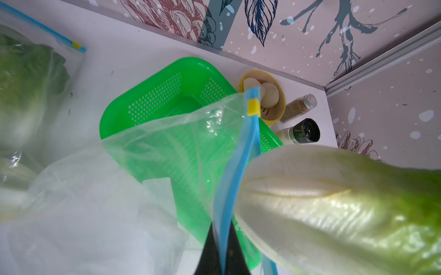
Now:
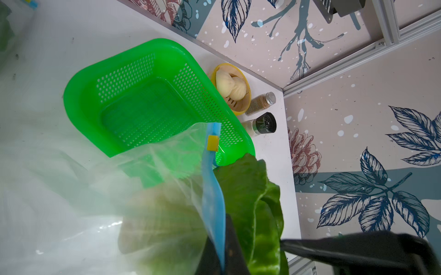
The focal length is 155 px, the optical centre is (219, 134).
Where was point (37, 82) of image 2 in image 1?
[86, 114]
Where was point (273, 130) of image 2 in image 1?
[316, 139]
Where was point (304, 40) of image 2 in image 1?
[348, 28]
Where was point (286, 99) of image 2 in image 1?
[330, 98]
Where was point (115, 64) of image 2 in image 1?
[143, 90]
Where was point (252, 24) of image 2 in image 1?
[281, 23]
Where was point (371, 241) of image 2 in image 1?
moved
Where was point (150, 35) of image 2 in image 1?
[176, 56]
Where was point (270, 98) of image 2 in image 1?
[309, 101]
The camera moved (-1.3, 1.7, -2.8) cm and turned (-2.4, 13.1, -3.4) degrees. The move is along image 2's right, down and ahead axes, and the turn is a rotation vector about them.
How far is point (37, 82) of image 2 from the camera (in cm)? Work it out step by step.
Match in image 1: (86, 114)
Lens distortion: small
Corrected for the turn = (86, 114) rotated by (2.4, -13.1, 3.4) degrees = (8, 89)
Disparity in x = 8 - 37 = -29 px
Pixels from centre = 8 - 219 = -211 px
Depth = (focal length * move right - pixels from centre * move ahead) / disparity = (155 * (-1.3) - (-211) * (-2.8)) / (-29) = (-201.5 - 590.8) / (-29) = -792.3 / (-29) = 27.3 cm
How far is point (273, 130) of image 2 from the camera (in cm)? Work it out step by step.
Match in image 1: (316, 139)
Lens distortion: small
Corrected for the turn = (316, 139) rotated by (2.4, -13.1, 3.4) degrees = (272, 136)
Disparity in y = 136 - 130 = 6 px, too small to triangulate
Depth by eye ~ 47.6 cm
